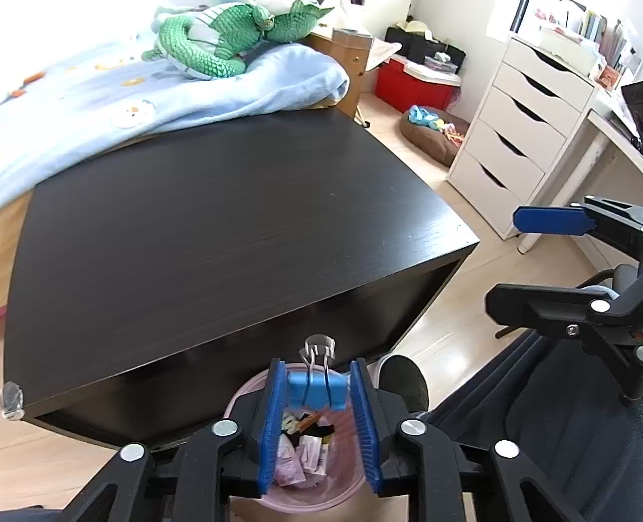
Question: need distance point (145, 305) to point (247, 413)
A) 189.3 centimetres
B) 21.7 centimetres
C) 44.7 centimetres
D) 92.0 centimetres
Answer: B

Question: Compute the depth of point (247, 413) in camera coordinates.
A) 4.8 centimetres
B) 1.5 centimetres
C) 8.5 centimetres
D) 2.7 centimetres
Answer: C

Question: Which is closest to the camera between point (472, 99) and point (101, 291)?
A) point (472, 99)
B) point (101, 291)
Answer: B

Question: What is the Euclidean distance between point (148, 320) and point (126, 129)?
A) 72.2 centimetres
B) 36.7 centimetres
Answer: B

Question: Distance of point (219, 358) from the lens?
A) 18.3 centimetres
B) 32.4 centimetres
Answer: B

